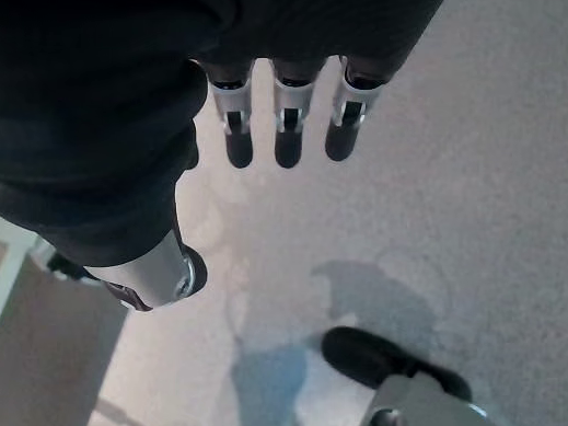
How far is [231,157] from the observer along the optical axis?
0.222 metres

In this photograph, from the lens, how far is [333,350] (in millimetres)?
474

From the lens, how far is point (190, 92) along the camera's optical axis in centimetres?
7.0

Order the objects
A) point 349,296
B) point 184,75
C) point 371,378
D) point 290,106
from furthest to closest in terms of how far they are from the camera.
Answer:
1. point 349,296
2. point 371,378
3. point 290,106
4. point 184,75

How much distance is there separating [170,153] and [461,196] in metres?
0.516

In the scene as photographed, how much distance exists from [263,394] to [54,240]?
1.589 ft

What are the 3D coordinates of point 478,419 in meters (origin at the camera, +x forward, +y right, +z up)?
(0.293, 0.161, -0.172)

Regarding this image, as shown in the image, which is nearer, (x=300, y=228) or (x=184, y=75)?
(x=184, y=75)

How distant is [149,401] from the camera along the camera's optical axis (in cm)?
51.9

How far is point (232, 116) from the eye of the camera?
0.584ft

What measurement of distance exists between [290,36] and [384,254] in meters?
0.475

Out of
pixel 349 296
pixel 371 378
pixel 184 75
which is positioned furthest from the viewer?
pixel 349 296

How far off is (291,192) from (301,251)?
10.2 cm

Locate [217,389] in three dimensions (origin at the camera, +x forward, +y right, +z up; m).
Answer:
(0.505, -0.102, -0.270)

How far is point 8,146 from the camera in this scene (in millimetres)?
51

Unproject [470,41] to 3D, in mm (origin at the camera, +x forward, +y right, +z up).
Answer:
(580, 282, 261)

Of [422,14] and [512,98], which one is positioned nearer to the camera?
[422,14]

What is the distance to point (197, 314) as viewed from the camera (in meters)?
0.548

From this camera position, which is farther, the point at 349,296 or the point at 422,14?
the point at 349,296

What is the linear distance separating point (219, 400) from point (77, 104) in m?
0.543

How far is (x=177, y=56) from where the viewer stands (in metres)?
0.061

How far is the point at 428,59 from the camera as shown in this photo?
58.8 cm

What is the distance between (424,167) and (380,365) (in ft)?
0.953
